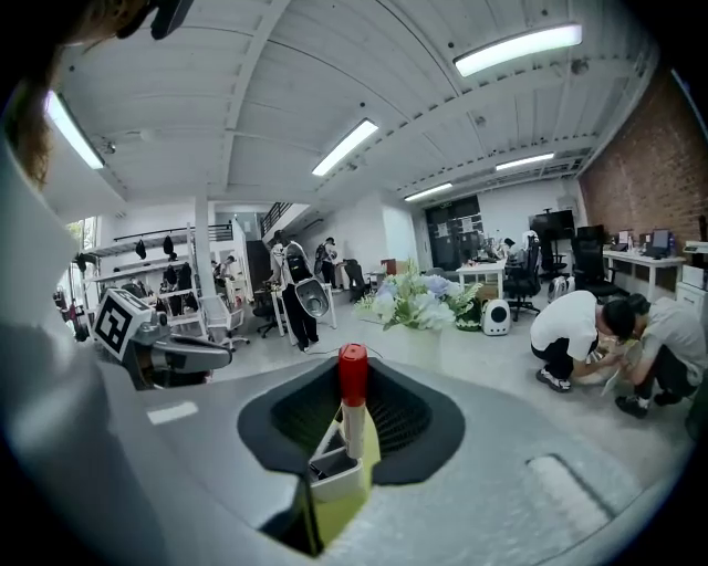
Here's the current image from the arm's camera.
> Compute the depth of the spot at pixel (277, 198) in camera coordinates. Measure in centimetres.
The camera sees the spot at pixel (277, 198) at a depth of 309.7 cm.
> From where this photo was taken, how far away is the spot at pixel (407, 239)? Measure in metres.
Measured from the camera, the spot at pixel (407, 239) is 4.437 m away.
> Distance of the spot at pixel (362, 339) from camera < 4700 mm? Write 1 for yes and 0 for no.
1
